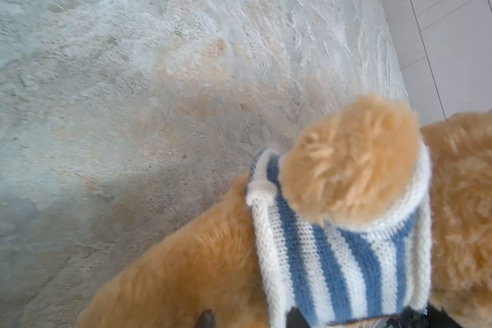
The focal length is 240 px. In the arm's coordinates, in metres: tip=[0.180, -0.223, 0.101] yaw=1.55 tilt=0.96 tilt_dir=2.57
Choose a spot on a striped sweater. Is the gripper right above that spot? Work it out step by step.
Striped sweater: at (350, 274)
Spot straight below the gripper: (239, 320)
Error right in the picture ≈ 0.031 m
Error up in the picture ≈ 0.016 m
Picture right, in the arm's axes = (cos(yaw), sin(yaw)) = (cos(1.55), sin(1.55)) = (0.021, 1.000)
Picture up, in the arm's axes = (-sin(yaw), cos(yaw)) = (-1.000, 0.021)
Move = error right × picture right + error up × picture up = 0.031 × (0.021, 1.000) + 0.016 × (-1.000, 0.021) = (-0.015, 0.031) m
Goal = tip + move = (0.180, -0.223) + (-0.015, 0.031) = (0.165, -0.192) m
Length of the move = √((-0.015)² + 0.031²) = 0.034 m
Lined up (within 0.02 m)? 0.034 ≥ 0.02, so no
